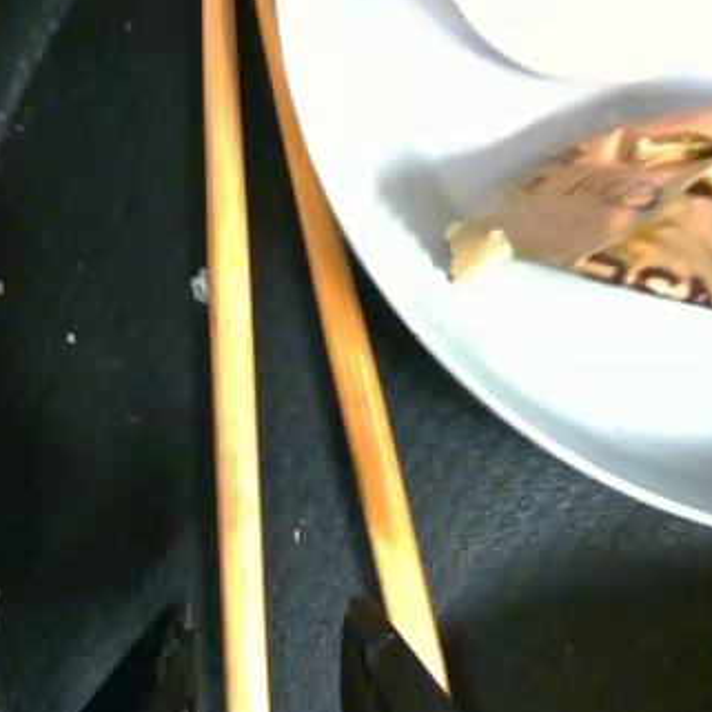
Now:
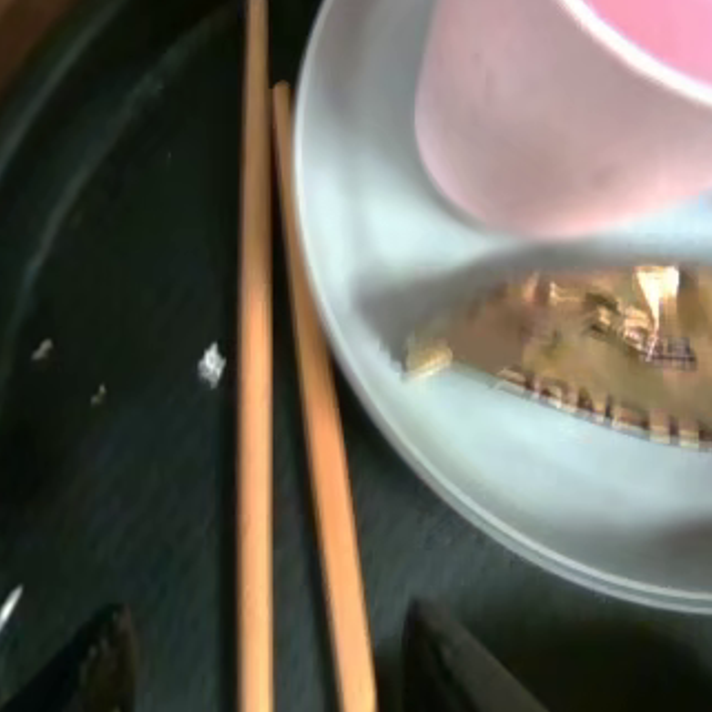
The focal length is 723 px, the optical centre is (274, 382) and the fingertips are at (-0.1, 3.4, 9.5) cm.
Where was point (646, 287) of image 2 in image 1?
out of view
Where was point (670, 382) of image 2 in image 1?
out of view
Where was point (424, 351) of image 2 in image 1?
[474, 242]
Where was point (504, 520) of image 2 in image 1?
[596, 447]
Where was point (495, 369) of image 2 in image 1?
[571, 261]
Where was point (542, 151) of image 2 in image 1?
out of view
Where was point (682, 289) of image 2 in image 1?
out of view
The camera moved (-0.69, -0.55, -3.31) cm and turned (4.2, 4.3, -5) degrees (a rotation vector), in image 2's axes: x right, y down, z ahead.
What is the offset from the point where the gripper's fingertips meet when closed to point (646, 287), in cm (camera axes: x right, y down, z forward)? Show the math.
In image 1: out of view, so can't triangulate
Depth by eye ≈ 15.3 cm
Right of the camera = (x - centre x) × depth / focal length = (646 - 274) × 15.3 / 723 = 7.9 cm
Down from the camera = (y - centre y) × depth / focal length = (287 - 382) × 15.3 / 723 = -2.0 cm
From the fingertips = (right, down, depth) - fingertips = (7.9, -2.0, 15.3) - (-0.1, 3.4, 9.5) = (8.0, -5.4, 5.8) cm
Between the fingers? no
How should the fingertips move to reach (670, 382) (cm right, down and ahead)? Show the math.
In image 1: out of view, so can't triangulate
Depth by eye ≈ 14.7 cm
Right of the camera = (x - centre x) × depth / focal length = (670 - 274) × 14.7 / 723 = 8.1 cm
Down from the camera = (y - centre y) × depth / focal length = (382 - 382) × 14.7 / 723 = 0.0 cm
From the fingertips = (right, down, depth) - fingertips = (8.1, 0.0, 14.7) - (-0.1, 3.4, 9.5) = (8.2, -3.4, 5.2) cm
Between the fingers? no
